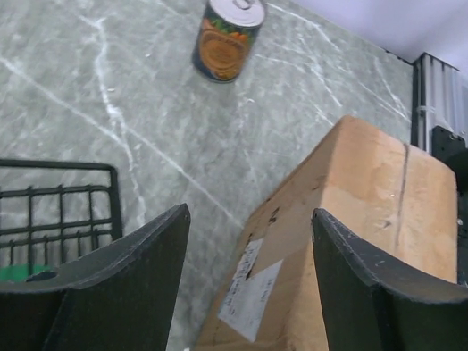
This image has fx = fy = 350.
To be level with the box at (390,191), the gripper must still advance 0.056 m.
The range from the camera to the tin can at (235,12) is 0.412 m.
Measured left/right from the fingertips, the box at (390,191) sits 0.089 m right.
In the left-right direction, the tin can at (235,12) is displaced from the claw by 0.032 m left.
